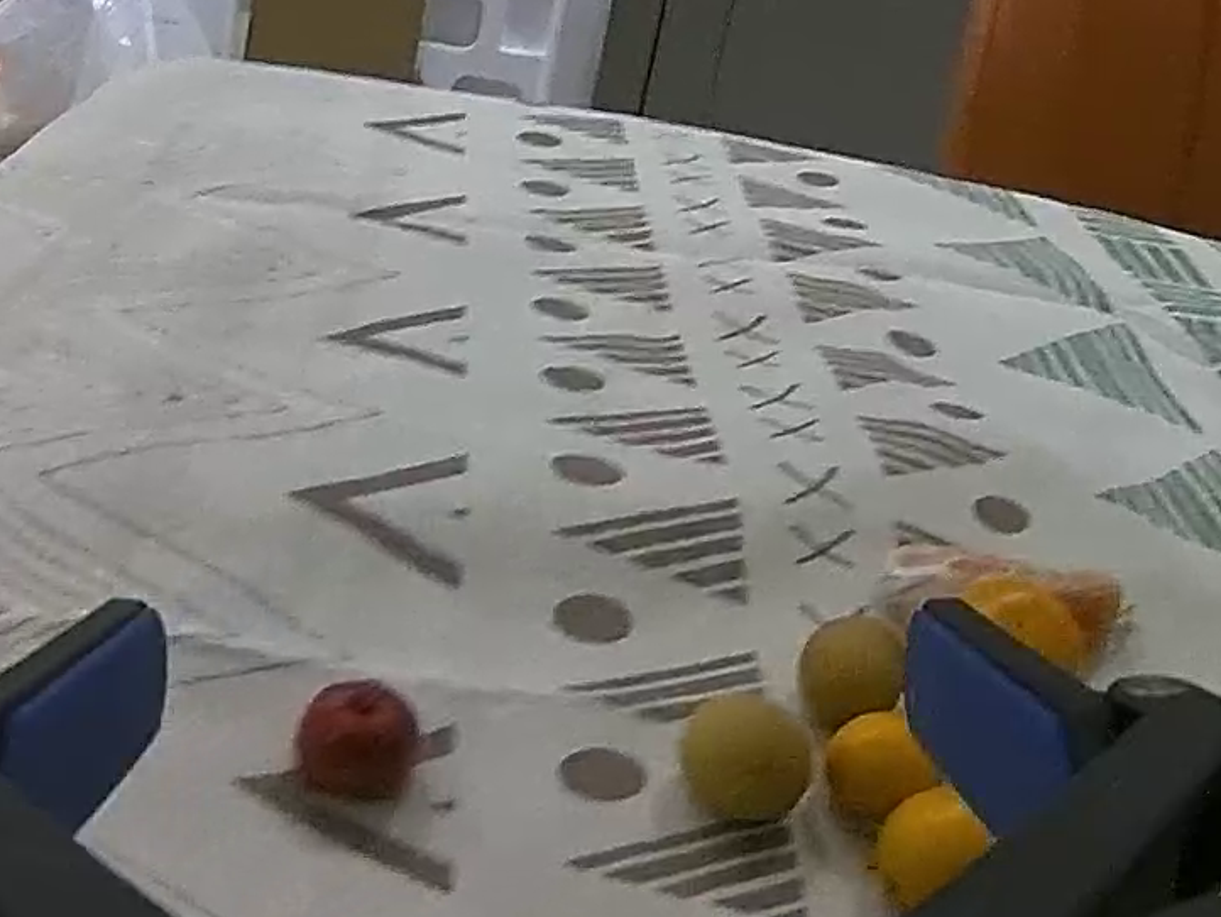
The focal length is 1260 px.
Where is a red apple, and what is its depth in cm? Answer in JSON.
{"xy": [355, 736], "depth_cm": 23.1}
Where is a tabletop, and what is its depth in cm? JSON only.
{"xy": [149, 371], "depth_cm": 34.3}
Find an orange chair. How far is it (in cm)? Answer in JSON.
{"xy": [1211, 68], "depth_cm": 82.7}
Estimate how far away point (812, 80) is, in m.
1.792
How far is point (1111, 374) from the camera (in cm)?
43.7
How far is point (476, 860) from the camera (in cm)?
22.7
